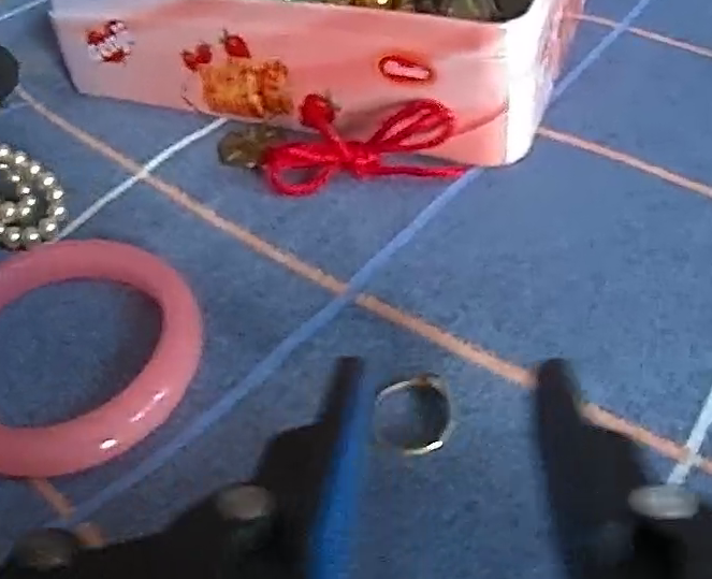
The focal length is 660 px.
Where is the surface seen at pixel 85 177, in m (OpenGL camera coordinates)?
(-0.095, 0.036, -0.214)

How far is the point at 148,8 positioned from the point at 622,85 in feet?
0.566

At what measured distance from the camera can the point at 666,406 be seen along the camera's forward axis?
0.134 meters

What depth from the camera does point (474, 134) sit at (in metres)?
0.188

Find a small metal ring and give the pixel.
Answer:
(415, 416)

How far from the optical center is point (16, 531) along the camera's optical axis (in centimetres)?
12.2

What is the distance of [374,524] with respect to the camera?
0.124 m

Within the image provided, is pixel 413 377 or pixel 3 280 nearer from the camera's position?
pixel 413 377

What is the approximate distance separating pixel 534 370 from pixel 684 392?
0.117ft

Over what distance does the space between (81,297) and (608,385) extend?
13.9 cm

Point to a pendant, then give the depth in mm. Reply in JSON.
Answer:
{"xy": [353, 150], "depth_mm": 191}

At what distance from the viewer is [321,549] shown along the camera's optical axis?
8.0 cm

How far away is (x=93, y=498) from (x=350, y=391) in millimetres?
67

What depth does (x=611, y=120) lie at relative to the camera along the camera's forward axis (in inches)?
8.07

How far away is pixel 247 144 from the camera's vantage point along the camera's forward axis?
0.701 ft

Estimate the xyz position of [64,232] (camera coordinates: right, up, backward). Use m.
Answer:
(-0.093, 0.016, -0.195)

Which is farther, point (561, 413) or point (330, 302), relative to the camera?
point (330, 302)

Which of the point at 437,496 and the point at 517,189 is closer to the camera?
the point at 437,496

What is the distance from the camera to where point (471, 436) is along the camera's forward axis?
0.450 ft
